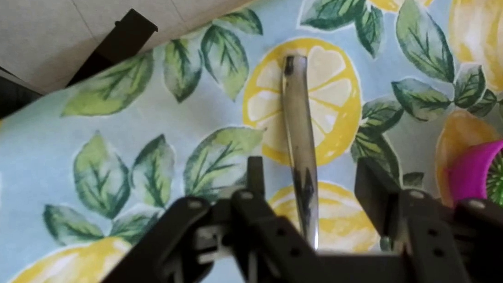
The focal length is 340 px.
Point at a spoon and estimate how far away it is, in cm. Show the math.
Position in the image: (299, 132)
Opposite edges: (289, 153), (315, 150)
Size in pixels = sqrt((315 - 289)**2 + (153 - 150)**2) = 26 px
True size ~ 1.5 cm
Distance = focal length * true size / size in pixels = 340 * 1.5 / 26 = 19.6 cm
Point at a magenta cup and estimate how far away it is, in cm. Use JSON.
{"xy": [471, 169], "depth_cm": 20.3}
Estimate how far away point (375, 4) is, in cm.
21.4
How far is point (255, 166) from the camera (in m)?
0.154
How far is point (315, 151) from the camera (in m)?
0.201
